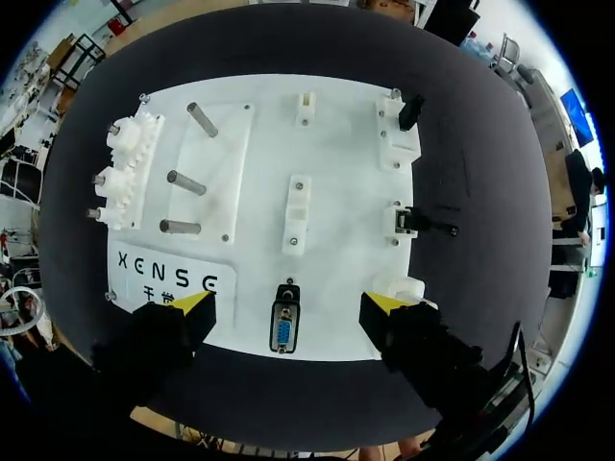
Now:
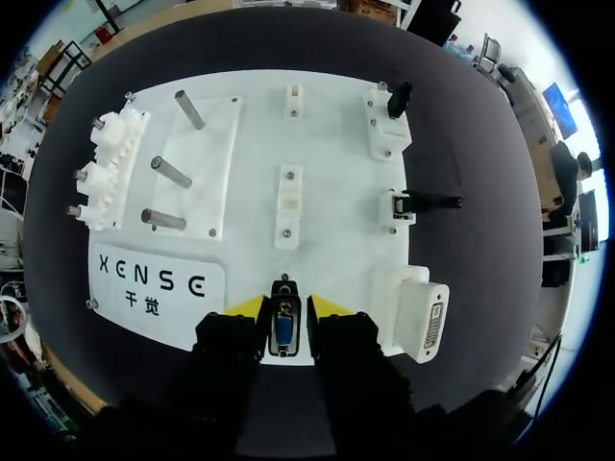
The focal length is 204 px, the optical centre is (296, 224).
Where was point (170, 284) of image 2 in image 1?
[185, 282]
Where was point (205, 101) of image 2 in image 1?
[218, 107]
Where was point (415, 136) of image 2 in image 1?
[425, 148]
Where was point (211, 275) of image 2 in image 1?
[223, 275]
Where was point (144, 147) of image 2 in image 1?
[160, 151]
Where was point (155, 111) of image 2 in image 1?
[169, 115]
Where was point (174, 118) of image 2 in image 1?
[188, 124]
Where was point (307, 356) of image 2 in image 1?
[306, 353]
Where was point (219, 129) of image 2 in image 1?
[232, 136]
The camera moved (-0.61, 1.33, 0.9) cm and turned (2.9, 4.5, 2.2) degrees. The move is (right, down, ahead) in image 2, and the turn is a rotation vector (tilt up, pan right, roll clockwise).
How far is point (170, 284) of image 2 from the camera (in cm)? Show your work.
Same point in image 1: (185, 282)
Lens distortion: too large to triangulate
Depth ~ 12.6 cm
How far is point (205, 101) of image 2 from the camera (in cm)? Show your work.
Same point in image 1: (218, 107)
Lens distortion: too large to triangulate
Depth ~ 14.1 cm
